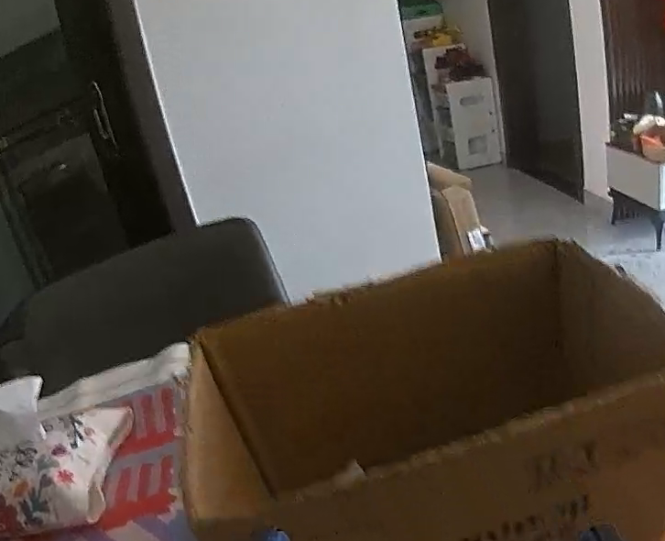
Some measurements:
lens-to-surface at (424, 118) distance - 13.3 ft
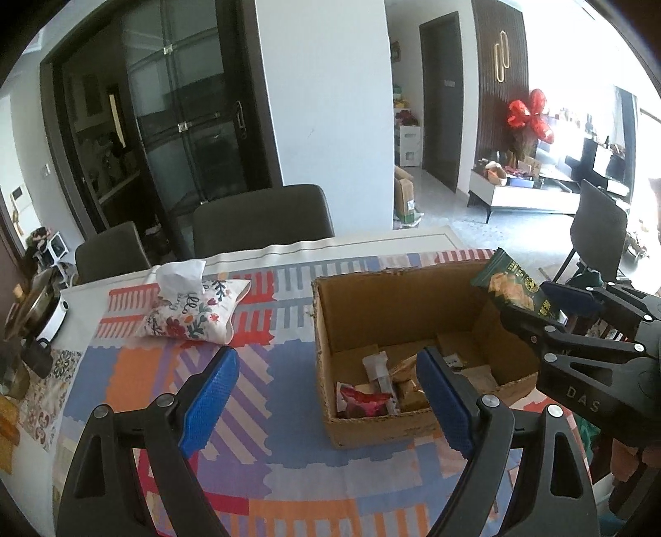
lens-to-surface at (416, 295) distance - 0.9 ft
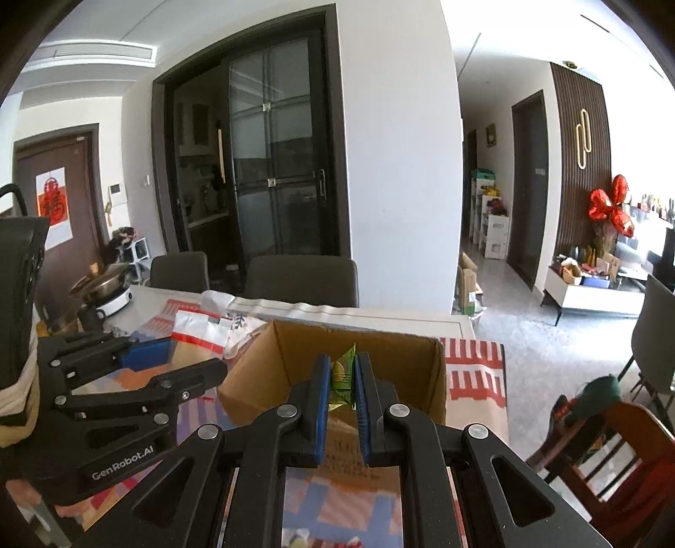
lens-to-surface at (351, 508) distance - 0.8 ft
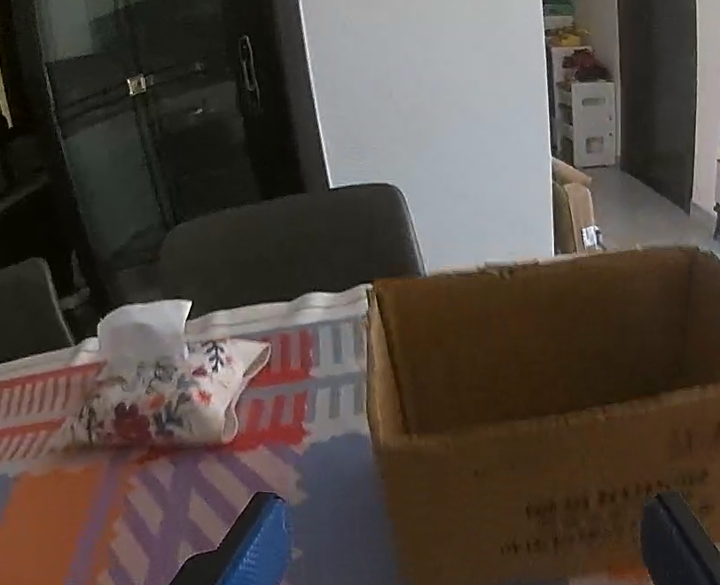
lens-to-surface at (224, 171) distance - 5.0 ft
